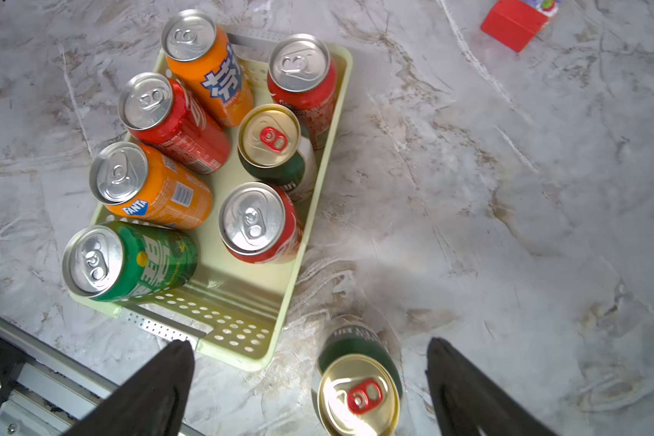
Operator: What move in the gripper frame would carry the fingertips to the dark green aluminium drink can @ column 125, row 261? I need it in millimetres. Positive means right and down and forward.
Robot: -152, 44, 105
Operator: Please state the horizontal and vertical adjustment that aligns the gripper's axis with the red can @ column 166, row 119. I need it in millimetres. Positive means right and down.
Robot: -130, -49
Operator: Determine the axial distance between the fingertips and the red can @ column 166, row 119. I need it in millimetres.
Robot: 174
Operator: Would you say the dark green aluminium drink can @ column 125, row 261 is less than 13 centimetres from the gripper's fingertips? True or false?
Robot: False.
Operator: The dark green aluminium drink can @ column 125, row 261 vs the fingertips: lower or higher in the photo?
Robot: Higher.
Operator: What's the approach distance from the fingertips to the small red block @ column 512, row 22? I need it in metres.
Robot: 0.305
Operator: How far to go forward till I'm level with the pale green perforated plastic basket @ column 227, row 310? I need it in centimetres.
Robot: 15.4
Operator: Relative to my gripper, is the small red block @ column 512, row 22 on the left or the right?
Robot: right
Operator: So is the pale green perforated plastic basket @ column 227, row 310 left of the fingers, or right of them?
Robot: left
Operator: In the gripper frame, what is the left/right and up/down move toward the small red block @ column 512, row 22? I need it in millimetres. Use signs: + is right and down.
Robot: 239, -133
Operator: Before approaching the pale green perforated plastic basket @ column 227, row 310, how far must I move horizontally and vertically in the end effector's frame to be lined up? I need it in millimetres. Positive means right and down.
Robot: -98, 148
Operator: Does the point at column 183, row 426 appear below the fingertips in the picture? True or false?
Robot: True.
